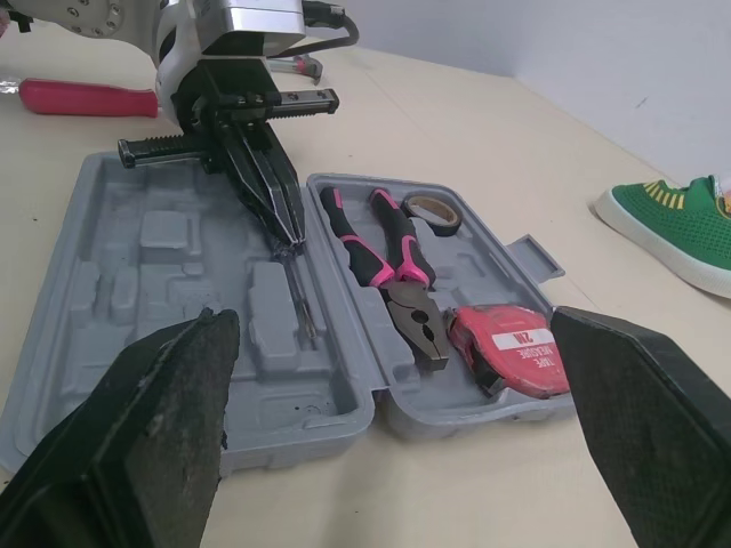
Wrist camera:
Hey, which is nearer the camera, the surface at (39, 232) or the surface at (35, 330)?
surface at (35, 330)

How far does the surface at (111, 389) lie from the point of view of this shot (millimeters)? Number only.
62

How far is the surface at (77, 367) from where the picture was taken (millimeters)? Number only.
161

